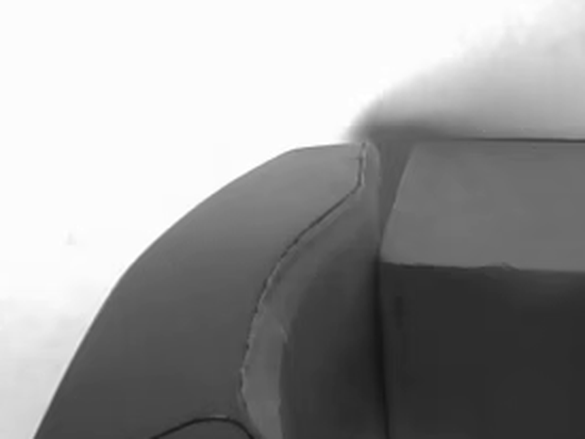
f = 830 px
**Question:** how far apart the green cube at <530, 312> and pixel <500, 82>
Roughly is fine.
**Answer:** 2 inches

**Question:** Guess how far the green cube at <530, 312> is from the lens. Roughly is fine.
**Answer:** 4 inches

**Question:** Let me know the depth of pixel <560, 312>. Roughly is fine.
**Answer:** 4 inches

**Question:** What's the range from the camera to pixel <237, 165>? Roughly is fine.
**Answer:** 6 inches

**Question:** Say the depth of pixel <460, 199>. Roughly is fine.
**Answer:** 5 inches

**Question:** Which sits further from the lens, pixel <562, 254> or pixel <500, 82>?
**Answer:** pixel <500, 82>

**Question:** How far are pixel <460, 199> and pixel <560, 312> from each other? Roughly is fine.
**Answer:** 1 inch

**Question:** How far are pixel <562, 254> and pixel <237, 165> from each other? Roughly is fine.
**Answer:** 3 inches

